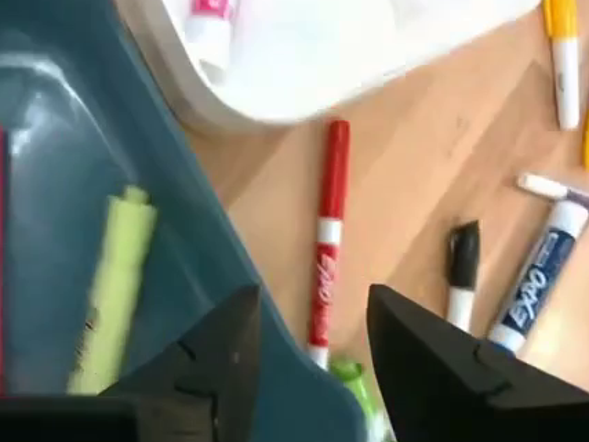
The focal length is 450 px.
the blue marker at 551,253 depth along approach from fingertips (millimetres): 131
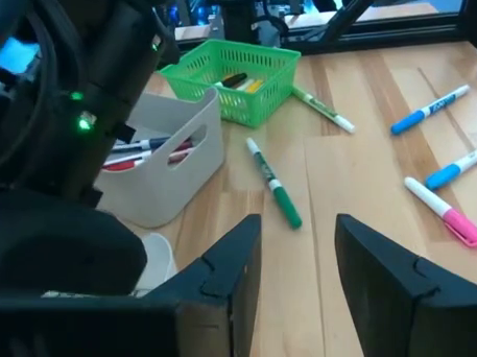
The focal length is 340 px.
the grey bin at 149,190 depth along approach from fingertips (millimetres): 163
